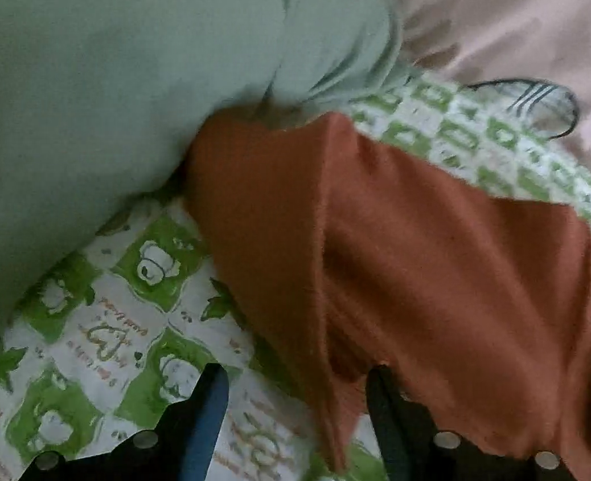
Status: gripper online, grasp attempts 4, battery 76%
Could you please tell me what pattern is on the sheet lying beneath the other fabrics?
Green and white checks with cartoon animals
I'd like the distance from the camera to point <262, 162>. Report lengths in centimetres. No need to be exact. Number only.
14
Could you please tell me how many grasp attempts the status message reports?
4 grasp attempts
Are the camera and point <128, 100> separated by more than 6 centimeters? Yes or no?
Yes
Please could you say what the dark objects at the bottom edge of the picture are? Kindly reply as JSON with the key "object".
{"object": "gripper fingers"}
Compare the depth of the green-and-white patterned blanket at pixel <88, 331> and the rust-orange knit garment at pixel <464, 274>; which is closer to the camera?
green-and-white patterned blanket
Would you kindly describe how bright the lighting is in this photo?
Rather dim and muted
